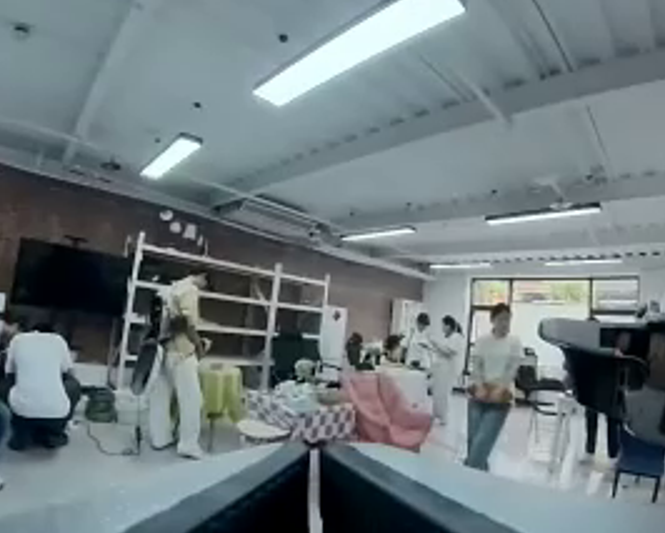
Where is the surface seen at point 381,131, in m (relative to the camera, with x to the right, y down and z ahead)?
(0.407, -1.108, 2.991)

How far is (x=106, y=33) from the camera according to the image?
190.1 centimetres

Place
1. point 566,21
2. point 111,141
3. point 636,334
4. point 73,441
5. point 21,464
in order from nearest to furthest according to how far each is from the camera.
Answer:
1. point 636,334
2. point 566,21
3. point 21,464
4. point 73,441
5. point 111,141

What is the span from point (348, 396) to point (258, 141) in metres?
2.440

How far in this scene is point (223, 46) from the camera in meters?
2.087

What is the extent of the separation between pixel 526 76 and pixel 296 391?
275.6 centimetres

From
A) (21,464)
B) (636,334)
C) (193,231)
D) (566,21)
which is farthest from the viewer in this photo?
(193,231)

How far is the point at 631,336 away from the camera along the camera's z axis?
0.300 meters

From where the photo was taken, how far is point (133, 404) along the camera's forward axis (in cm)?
347.8

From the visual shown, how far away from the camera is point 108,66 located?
1.972 meters

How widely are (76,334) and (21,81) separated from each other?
2.751 metres

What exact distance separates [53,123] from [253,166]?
2.143 metres

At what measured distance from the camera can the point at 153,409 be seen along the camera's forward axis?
2943 millimetres

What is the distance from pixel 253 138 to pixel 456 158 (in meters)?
1.912

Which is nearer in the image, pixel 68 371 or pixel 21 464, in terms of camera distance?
pixel 21 464

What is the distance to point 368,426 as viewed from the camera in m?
2.868

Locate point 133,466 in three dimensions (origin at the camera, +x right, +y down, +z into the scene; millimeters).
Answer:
(-1472, 1522, 2447)

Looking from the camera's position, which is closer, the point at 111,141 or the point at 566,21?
the point at 566,21

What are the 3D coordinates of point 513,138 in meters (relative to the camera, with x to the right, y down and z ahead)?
(1.507, -1.044, 2.892)

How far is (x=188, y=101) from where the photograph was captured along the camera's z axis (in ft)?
9.028

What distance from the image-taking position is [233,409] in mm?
3231

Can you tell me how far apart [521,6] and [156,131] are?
313.3cm

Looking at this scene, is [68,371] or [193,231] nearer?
[68,371]
